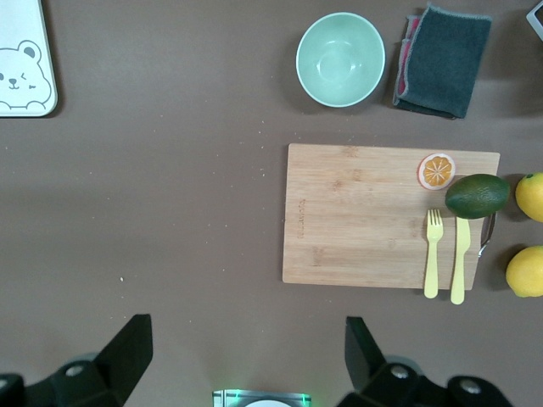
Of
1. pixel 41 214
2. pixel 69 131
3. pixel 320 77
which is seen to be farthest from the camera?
pixel 41 214

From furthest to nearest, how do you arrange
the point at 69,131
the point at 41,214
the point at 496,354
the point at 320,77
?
the point at 496,354 > the point at 41,214 > the point at 69,131 > the point at 320,77

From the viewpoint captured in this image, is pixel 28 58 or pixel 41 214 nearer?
pixel 28 58

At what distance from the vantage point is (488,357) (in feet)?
1.994

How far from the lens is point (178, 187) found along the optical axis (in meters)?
0.547

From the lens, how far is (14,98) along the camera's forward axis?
515 mm

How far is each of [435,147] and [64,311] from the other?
721mm

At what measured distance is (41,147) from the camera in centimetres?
53.8

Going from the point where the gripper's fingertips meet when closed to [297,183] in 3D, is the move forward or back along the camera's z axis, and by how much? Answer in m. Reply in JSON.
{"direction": "forward", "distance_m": 0.361}

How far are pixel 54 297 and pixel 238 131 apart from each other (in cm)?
46.3

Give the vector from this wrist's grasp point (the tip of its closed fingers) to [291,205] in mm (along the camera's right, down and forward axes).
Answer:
(40, -59, 371)

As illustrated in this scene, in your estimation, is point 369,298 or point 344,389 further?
point 344,389

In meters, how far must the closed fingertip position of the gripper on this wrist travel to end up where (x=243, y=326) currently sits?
0.478

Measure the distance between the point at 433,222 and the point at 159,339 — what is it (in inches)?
21.05

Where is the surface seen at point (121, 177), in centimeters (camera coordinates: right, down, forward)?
(-25.4, -4.6, 54.6)

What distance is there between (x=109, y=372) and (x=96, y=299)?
57.5cm

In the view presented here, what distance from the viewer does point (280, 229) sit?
559 mm

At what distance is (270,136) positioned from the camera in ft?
1.709

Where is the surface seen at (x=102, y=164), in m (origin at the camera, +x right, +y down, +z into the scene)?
(-0.284, -0.066, 0.541)

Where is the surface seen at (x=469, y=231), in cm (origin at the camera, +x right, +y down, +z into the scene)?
(31.9, 4.3, 53.1)

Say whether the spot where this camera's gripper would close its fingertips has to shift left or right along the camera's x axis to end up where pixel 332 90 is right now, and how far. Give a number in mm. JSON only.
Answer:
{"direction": "right", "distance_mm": 97}

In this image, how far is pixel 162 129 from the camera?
0.523 m

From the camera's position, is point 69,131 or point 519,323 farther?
point 519,323

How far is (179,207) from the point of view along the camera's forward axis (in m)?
0.555

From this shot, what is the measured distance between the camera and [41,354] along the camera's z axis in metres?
0.639

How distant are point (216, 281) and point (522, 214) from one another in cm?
53.0

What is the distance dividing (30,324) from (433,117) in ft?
2.650
